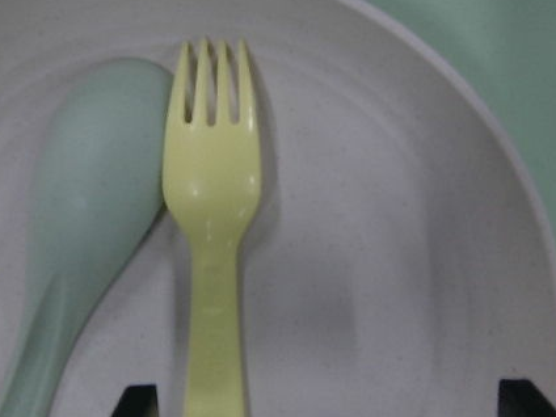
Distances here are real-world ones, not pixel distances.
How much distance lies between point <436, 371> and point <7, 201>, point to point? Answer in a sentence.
Measured in 3D, the distance from point <436, 371> to point <7, 201> is 0.133 m.
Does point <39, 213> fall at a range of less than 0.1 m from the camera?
Nope.
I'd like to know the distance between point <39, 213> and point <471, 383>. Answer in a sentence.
Between point <39, 213> and point <471, 383>, the distance is 0.128 m.
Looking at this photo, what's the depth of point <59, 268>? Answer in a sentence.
Relative to the camera, point <59, 268> sits at a depth of 0.163 m.
